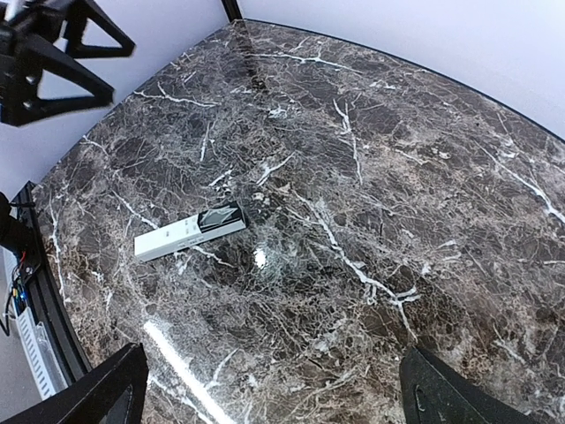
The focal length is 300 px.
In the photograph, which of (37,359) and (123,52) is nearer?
(123,52)

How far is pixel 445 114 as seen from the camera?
1.287 ft

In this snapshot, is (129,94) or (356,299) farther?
(129,94)

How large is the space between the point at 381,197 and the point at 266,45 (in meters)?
0.450

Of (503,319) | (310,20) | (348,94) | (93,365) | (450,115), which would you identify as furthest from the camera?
(310,20)

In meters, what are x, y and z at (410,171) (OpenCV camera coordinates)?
(0.176, -0.052, 0.358)

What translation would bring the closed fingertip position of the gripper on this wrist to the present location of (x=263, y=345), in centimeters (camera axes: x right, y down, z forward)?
(-1.1, 8.8, 20.3)

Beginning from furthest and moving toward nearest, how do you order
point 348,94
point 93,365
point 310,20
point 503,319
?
point 310,20 > point 348,94 > point 93,365 > point 503,319

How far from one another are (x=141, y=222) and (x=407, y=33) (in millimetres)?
556

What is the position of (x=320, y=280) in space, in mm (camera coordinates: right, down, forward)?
(51, 73, 319)

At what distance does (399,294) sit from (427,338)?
0.185 ft

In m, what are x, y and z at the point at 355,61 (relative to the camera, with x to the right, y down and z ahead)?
(0.150, -0.279, 0.498)

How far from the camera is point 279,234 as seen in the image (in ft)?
1.175

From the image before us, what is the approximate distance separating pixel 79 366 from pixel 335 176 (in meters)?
0.439

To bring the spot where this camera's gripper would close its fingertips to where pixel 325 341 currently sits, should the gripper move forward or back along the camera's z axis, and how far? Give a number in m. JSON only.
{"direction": "forward", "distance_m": 0.192}

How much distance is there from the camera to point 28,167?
579mm

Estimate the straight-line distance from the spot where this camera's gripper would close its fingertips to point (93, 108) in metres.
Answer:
0.212

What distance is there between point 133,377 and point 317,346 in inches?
9.26

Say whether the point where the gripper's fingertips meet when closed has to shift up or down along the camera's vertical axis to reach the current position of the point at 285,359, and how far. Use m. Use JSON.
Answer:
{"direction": "down", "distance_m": 0.098}

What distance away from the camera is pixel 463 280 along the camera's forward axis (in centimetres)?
27.8

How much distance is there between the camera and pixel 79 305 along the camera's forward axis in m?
0.375

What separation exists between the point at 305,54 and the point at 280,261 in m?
0.423

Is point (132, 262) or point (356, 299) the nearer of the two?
point (356, 299)

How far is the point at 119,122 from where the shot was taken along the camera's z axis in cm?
58.5

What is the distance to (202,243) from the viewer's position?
37.8 centimetres

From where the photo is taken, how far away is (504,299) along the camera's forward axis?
0.829 ft

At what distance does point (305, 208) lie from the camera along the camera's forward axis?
36.8 centimetres
